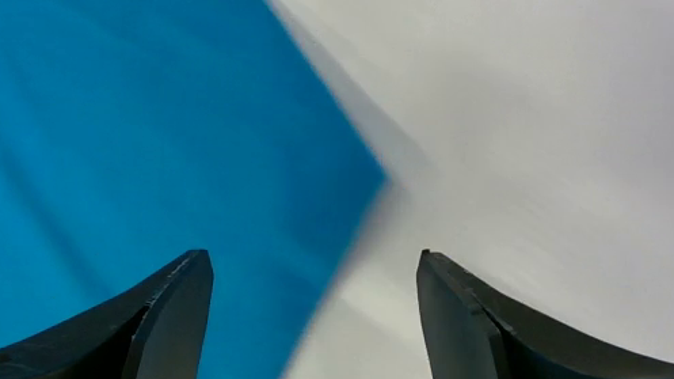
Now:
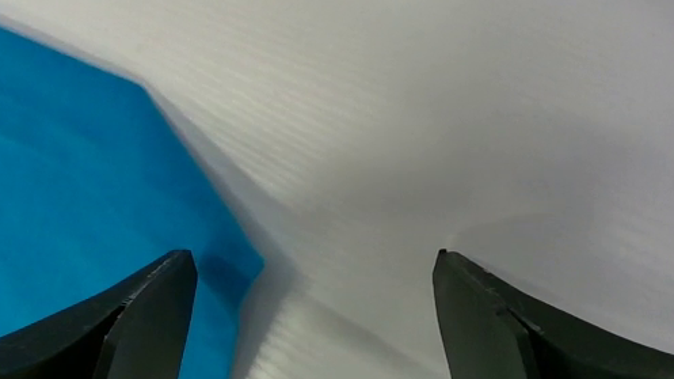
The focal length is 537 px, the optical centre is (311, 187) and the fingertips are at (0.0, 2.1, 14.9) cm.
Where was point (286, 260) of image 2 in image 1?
[400, 182]
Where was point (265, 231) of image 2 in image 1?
[382, 152]
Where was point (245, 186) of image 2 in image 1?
[367, 107]
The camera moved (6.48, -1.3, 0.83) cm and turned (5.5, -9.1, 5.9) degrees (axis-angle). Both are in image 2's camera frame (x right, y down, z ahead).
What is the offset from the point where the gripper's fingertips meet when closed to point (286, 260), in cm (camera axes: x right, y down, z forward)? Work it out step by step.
In image 1: (400, 182)
Lens distortion: small
With the camera's turn undone = (400, 182) rotated by (-5.5, 9.1, -5.9) degrees = (493, 220)
Parallax in x = 493 - 286 = 207 px
Pixels from centre = 493 - 311 = 182 px
Depth = (focal length · move right - pixels from centre · move ahead) / parallax = (537 · 6.48 - 182 · 0.83) / 207 = (3479.76 - 151.06) / 207 = 3328.7 / 207 = 16.1 cm
Right of the camera = (x - centre x) · depth / focal length = (286 - 311) · 16.1 / 537 = -0.7 cm
Down from the camera = (y - centre y) · depth / focal length = (260 - 187) · 16.1 / 537 = 2.2 cm
Offset = (right, down, depth) - fingertips = (-0.7, 2.2, 16.1) - (0.0, 2.1, 14.9) = (-0.7, 0.1, 1.2) cm
Between the fingers? maybe
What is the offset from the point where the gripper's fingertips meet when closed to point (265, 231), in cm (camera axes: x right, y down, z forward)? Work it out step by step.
In image 1: (382, 152)
Lens distortion: small
With the camera's turn undone = (382, 152) rotated by (-5.5, 9.1, -5.9) degrees = (470, 191)
Parallax in x = 470 - 265 = 205 px
Pixels from centre = 470 - 311 = 159 px
Depth = (focal length · move right - pixels from centre · move ahead) / parallax = (537 · 6.48 - 159 · 0.83) / 205 = (3479.76 - 131.97) / 205 = 3347.79 / 205 = 16.3 cm
Right of the camera = (x - centre x) · depth / focal length = (265 - 311) · 16.3 / 537 = -1.4 cm
Down from the camera = (y - centre y) · depth / focal length = (231 - 187) · 16.3 / 537 = 1.3 cm
Offset = (right, down, depth) - fingertips = (-1.4, 1.3, 16.3) - (0.0, 2.1, 14.9) = (-1.4, -0.8, 1.4) cm
Between the fingers? maybe
